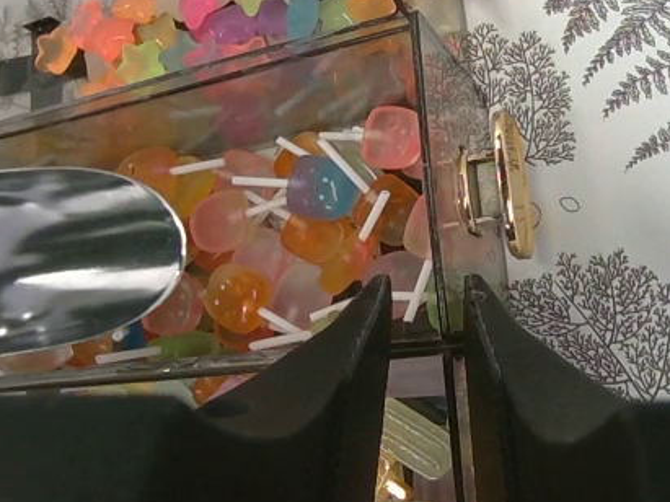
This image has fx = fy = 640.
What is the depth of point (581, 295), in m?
0.195
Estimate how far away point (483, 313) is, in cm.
11.6
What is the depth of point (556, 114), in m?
0.205
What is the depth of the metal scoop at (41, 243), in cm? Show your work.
Real size ≈ 5.1 cm
Opposite edges: (35, 170), (51, 346)
Size in pixels = √((51 − 35)² + (346 − 170)²) = 177 px
Distance from the camera = focal length × real size / size in pixels = 640 × 5.1 / 177 = 18.4 cm
